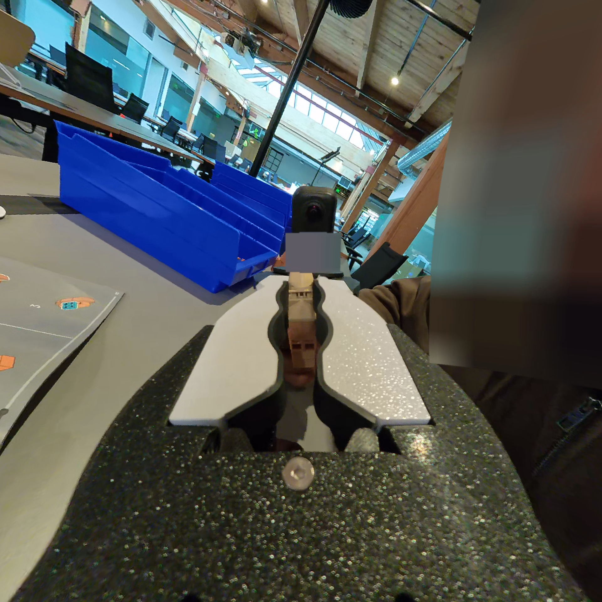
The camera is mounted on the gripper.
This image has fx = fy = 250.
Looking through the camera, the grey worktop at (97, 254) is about 308 millimetres away.
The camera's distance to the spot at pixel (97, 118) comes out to 1683 millimetres.
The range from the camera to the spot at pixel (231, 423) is 64 millimetres.
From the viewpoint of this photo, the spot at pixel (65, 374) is 174 millimetres away.
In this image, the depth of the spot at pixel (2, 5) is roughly 1557 millimetres.
